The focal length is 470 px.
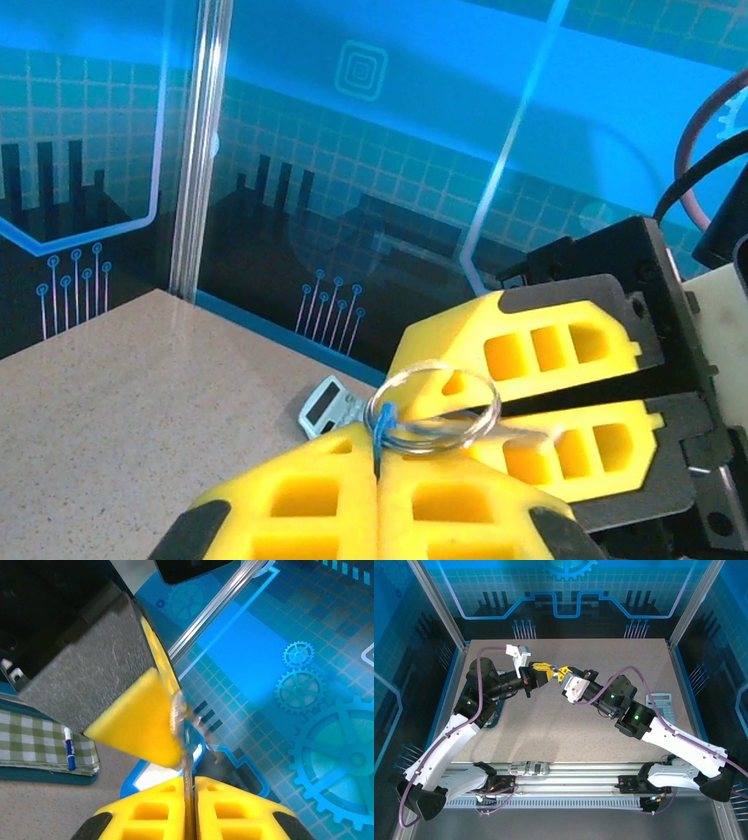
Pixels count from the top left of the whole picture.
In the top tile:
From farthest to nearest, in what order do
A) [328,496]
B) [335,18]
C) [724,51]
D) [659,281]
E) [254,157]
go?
1. [254,157]
2. [335,18]
3. [724,51]
4. [659,281]
5. [328,496]

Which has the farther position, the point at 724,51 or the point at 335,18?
the point at 335,18

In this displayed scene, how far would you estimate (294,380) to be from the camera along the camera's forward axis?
2.511ft

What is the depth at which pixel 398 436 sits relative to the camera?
8.4cm

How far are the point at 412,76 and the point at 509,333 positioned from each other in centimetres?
65.3

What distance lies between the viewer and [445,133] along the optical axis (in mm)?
697

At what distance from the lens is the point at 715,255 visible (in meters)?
0.184

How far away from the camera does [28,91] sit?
0.545 meters

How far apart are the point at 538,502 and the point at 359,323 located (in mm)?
791

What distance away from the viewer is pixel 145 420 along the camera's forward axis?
612mm

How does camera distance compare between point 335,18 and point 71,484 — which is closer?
point 71,484

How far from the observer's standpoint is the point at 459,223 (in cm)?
73.5

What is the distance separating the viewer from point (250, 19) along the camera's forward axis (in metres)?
0.737

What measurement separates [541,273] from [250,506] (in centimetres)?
13.1

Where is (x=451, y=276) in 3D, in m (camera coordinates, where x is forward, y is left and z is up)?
(0.766, -0.126, 0.005)

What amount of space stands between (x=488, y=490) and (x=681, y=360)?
8.9 cm

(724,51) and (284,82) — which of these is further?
(284,82)

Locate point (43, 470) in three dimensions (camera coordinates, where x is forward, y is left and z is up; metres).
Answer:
(0.513, 0.365, -0.211)

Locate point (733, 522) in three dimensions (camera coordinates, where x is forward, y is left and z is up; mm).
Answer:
(123, -94, -64)

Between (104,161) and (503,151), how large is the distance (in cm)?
57.7

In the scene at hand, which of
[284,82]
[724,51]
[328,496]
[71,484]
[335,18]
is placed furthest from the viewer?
[284,82]

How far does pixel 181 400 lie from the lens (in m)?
0.659

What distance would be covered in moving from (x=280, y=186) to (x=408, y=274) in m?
0.267
